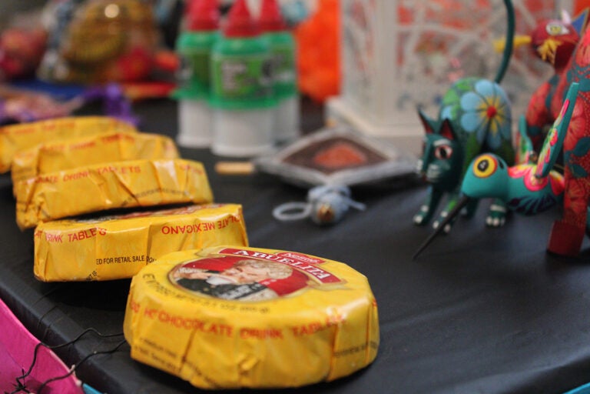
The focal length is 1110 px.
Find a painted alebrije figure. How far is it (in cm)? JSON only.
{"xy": [518, 177], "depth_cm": 44.4}
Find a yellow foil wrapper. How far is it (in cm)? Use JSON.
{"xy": [250, 318], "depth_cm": 35.0}
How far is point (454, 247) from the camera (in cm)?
46.7
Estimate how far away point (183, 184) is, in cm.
45.5
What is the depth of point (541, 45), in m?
0.475
